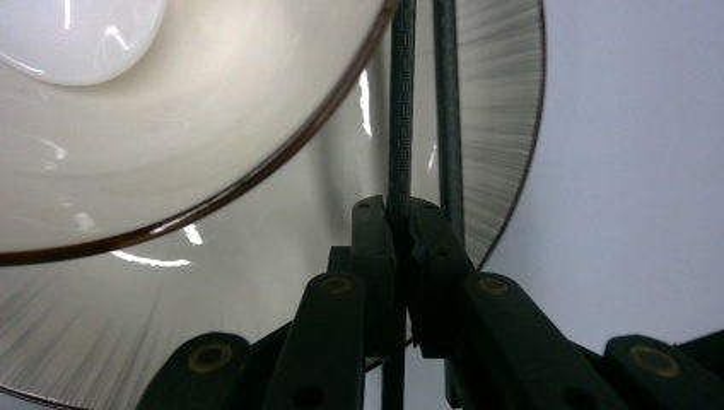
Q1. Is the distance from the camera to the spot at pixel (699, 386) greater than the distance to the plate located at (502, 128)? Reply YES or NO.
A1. NO.

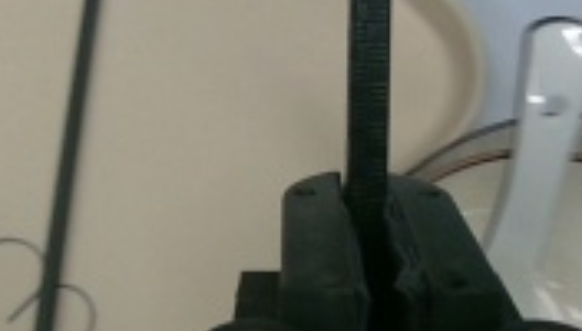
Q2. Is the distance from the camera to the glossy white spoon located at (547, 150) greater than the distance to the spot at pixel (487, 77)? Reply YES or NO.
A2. NO.

